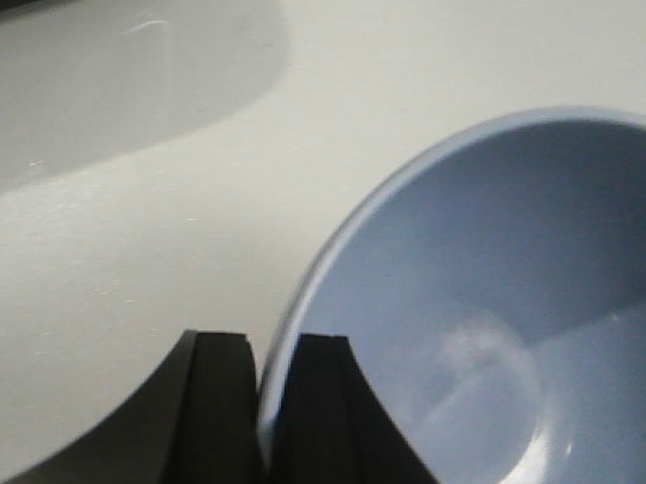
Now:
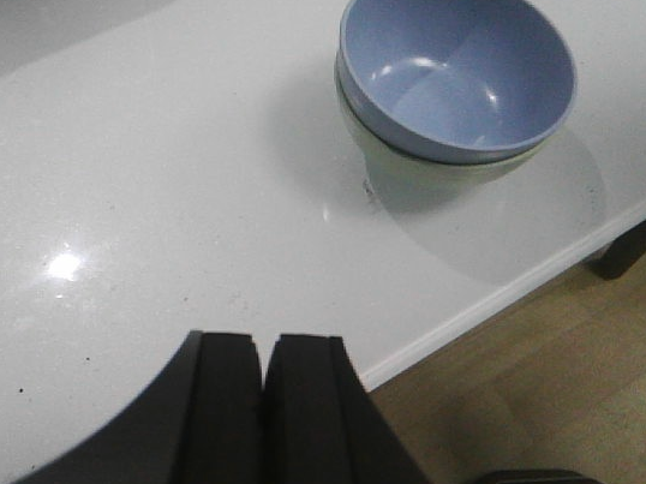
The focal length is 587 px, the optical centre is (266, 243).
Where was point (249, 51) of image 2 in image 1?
[287, 235]
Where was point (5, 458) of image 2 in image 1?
out of view
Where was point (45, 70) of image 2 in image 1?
out of view
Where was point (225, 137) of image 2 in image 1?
hidden
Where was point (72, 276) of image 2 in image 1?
out of view
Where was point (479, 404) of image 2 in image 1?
hidden
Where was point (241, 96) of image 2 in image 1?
[269, 317]
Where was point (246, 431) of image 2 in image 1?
on the gripper
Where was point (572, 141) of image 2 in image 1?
out of view
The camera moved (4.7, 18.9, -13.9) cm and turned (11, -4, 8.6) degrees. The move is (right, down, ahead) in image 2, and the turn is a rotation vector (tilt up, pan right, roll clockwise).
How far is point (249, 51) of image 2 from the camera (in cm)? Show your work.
Match in image 1: (287, 235)
Lens distortion: small
Corrected for the turn = (287, 235) rotated by (-11, 4, -8.6) degrees = (336, 342)
Shift in y = 342 - 51 = 291 px
Pixels from centre = 342 - 243 = 99 px
Depth = (focal length * move down - pixels from centre * move ahead) / shift = (587 * 18.9 - 99 * (-13.9)) / 291 = (11094.3 - (-1376.1)) / 291 = 12470.4 / 291 = 42.9 cm
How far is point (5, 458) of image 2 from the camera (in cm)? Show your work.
Match in image 1: out of view, so can't triangulate
Depth by eye: about 30.7 cm
